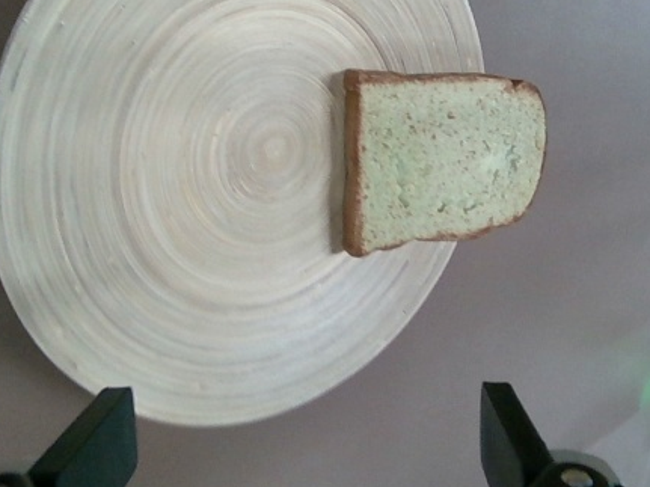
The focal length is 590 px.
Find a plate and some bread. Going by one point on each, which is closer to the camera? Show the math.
Plate: pixel (166, 168), depth ~ 29.9 cm
Bread: pixel (444, 147), depth ~ 37.5 cm
Depths: 29.9 < 37.5
Closer: plate
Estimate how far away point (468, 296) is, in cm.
51.5
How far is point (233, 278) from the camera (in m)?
0.339
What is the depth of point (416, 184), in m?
0.374
